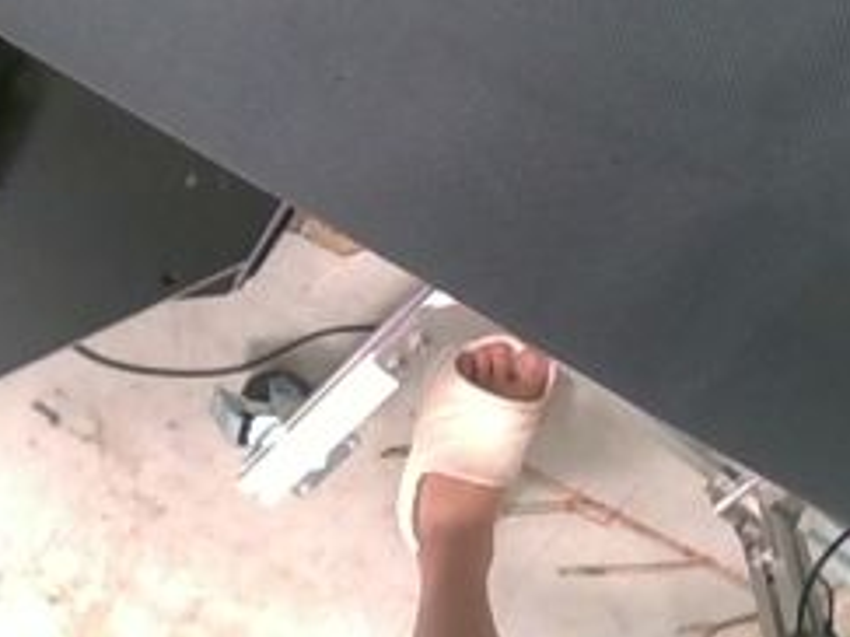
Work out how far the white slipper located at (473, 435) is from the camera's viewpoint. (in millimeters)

1196 millimeters

